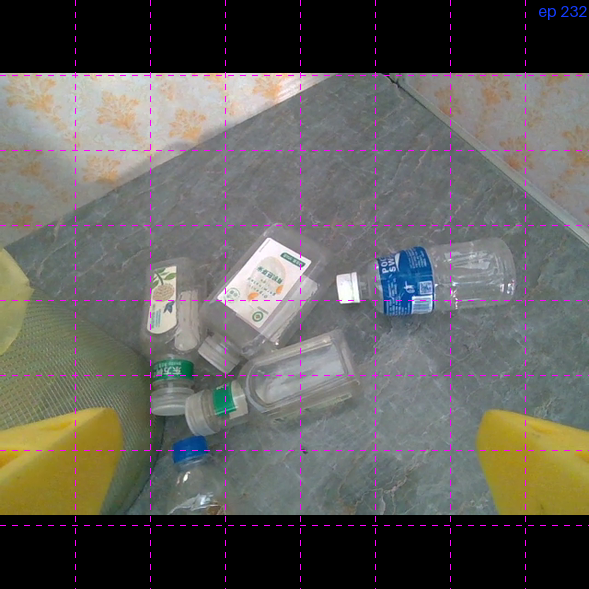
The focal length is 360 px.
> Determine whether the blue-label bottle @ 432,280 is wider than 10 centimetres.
no
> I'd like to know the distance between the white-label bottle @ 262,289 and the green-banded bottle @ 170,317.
approximately 9.8 centimetres
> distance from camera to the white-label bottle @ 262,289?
approximately 36.4 centimetres
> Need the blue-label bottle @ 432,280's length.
approximately 16.0 centimetres
